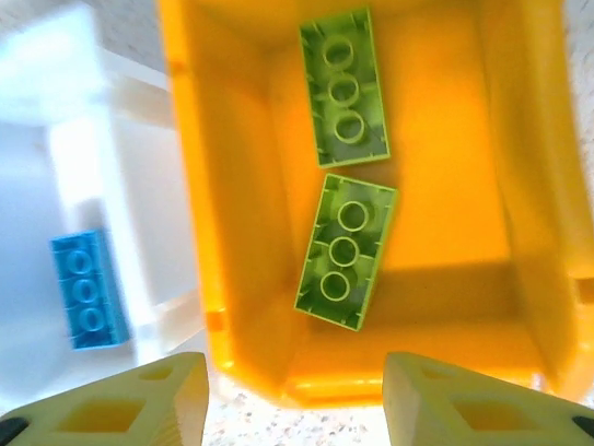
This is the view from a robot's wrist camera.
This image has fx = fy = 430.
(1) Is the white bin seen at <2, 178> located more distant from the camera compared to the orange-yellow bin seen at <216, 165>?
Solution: yes
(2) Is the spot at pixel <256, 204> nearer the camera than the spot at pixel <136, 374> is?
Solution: no
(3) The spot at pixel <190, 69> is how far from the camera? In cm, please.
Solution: 14.3
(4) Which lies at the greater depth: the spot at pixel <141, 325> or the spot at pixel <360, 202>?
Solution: spot at pixel <360, 202>
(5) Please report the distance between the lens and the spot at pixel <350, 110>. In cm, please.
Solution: 18.1
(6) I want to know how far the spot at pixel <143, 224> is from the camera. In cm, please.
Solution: 15.9
